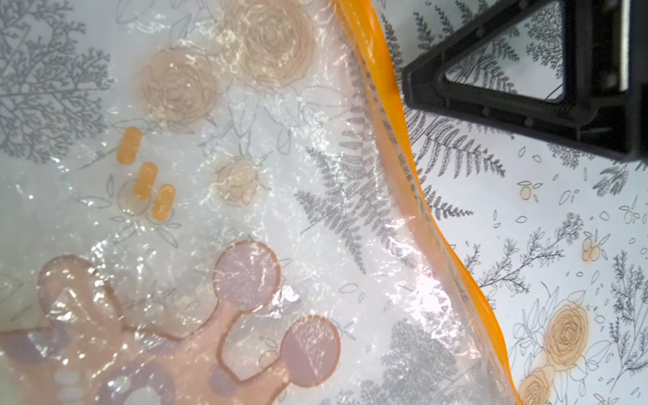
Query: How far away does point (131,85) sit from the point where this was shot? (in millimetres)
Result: ~145 millimetres
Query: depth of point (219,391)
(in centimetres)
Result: ~16.1 centimetres
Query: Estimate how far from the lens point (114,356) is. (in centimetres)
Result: ~14.3 centimetres
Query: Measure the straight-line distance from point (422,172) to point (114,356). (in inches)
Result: ~6.0 inches
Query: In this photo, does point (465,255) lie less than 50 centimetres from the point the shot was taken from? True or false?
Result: True
